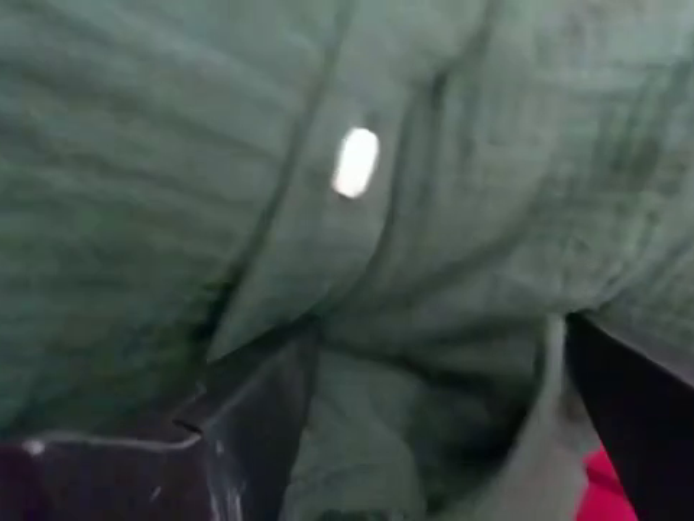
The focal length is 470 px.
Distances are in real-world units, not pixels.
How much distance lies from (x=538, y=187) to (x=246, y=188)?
0.182 ft

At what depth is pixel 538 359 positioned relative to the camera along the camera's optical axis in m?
0.096

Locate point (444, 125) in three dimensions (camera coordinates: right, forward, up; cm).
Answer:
(1.8, 8.6, 2.5)

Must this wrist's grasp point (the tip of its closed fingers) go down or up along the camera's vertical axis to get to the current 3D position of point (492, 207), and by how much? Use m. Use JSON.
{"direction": "up", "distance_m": 0.029}

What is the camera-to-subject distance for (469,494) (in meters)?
0.101

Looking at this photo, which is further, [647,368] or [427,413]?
[427,413]

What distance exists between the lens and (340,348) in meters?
0.104

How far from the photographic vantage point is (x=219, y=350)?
0.088m

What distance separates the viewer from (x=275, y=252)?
0.084m

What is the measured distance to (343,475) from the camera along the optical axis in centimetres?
10.1

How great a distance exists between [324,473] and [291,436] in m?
0.013

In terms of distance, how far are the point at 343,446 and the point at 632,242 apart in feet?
0.244

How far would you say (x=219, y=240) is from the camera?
8.1 cm

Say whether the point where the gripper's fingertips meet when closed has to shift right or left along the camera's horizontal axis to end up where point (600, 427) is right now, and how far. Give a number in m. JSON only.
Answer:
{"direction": "right", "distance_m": 0.029}

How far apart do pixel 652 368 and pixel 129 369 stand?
91 millimetres

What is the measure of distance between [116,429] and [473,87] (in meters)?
0.078

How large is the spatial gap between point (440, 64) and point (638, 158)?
0.147ft

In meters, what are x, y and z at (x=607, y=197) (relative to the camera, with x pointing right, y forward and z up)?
(0.054, 0.091, 0.013)

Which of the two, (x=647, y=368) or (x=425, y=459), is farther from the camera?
(x=425, y=459)

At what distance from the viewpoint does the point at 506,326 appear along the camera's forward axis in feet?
0.317

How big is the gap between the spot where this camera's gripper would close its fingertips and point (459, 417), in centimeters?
1.7

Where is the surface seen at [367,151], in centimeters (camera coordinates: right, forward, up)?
(0.4, 8.5, 2.0)

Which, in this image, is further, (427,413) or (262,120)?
(427,413)

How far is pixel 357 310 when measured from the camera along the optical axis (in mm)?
99

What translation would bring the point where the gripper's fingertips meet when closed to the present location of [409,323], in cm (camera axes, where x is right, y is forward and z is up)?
(-0.8, -1.0, 0.6)
